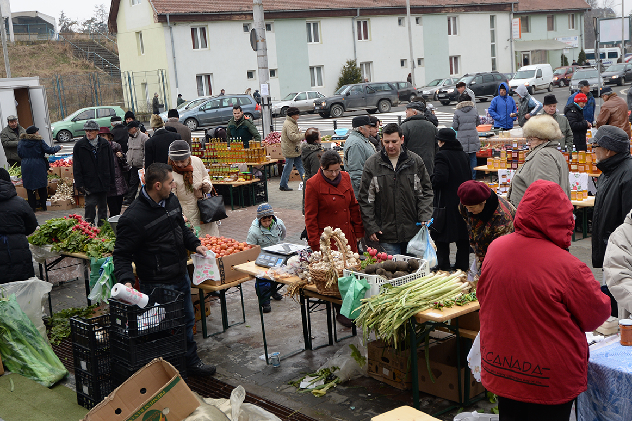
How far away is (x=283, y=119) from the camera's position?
33.2 meters

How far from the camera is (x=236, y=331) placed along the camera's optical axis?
714 cm

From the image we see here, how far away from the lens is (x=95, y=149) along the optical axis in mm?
11366

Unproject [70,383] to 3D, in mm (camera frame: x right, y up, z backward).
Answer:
(-2201, -1551, -6162)

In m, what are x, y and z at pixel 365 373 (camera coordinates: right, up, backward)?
(0.43, -1.39, -5.71)

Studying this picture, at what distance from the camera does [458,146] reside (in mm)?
7293

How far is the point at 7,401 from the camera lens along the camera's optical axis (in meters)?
5.35

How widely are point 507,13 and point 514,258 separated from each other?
4667 centimetres

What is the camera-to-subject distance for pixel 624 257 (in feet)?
12.9

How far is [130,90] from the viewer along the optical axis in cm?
3820

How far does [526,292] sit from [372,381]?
110 inches

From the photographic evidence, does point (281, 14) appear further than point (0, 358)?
Yes

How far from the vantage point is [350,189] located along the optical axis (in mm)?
6496

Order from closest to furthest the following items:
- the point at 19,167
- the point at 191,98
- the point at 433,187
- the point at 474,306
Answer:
the point at 474,306 → the point at 433,187 → the point at 19,167 → the point at 191,98

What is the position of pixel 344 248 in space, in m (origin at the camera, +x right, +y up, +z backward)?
(0.24, -0.32, -5.56)

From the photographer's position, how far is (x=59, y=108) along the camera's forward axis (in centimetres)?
3477

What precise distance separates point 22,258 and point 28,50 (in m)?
43.5

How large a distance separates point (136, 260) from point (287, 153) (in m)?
9.24

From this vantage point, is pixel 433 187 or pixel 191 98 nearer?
pixel 433 187

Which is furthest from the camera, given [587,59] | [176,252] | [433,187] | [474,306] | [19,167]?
[587,59]

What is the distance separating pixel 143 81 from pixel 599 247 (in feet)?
115

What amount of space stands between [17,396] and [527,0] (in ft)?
163

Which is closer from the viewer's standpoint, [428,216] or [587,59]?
[428,216]
